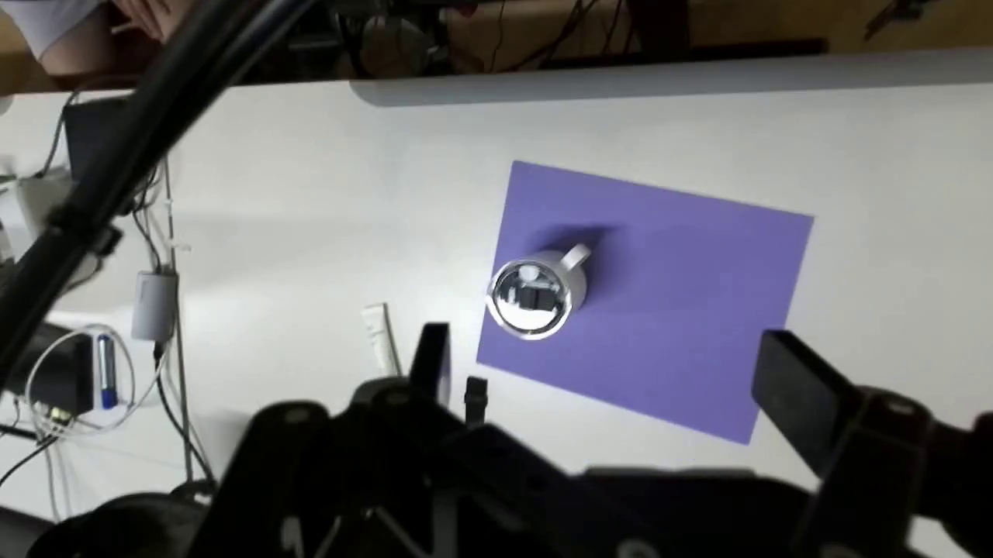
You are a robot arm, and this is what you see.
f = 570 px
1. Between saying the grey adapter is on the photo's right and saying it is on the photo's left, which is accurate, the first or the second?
the second
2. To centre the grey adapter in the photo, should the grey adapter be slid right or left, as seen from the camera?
right
